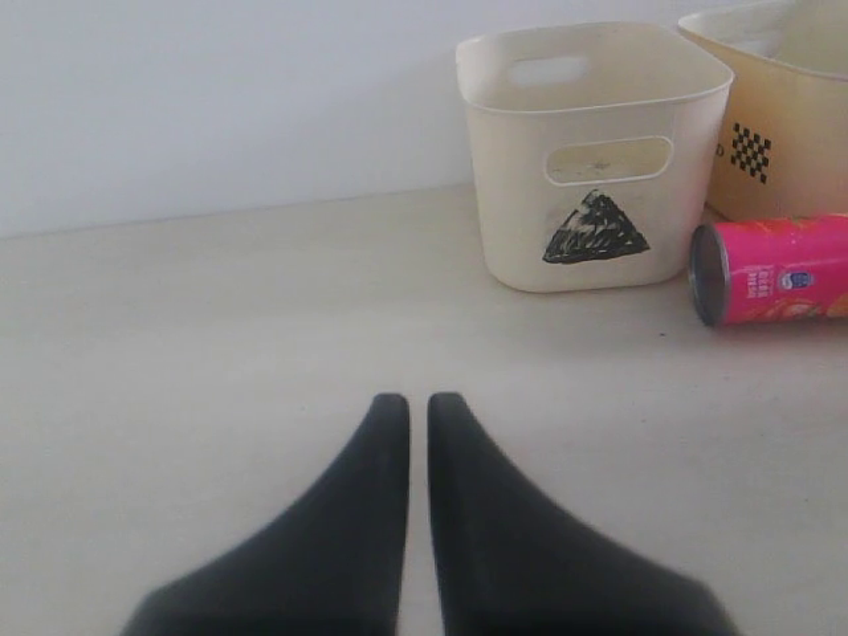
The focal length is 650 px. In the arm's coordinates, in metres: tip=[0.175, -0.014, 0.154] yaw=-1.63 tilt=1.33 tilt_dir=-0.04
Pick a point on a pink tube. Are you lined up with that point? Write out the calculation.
Pink tube: at (775, 269)
Going straight down, the gripper lands: below the picture
Gap right in the picture ≈ 0.188 m
Gap up in the picture ≈ 0.227 m
Picture right, in the arm's axes = (cos(yaw), sin(yaw)) = (cos(-1.63), sin(-1.63)) = (-0.059, -0.998)
Picture up, in the arm's axes = (-sin(yaw), cos(yaw)) = (0.998, -0.059)
Move = gap right × picture right + gap up × picture up = 0.188 × (-0.059, -0.998) + 0.227 × (0.998, -0.059) = (0.215, -0.201) m
Goal = tip + move = (0.175, -0.014) + (0.215, -0.201) = (0.390, -0.215) m
Distance to move = √(0.215² + (-0.201)²) = 0.294 m
Lined up (within 0.02 m)? 0.294 ≥ 0.02, so no
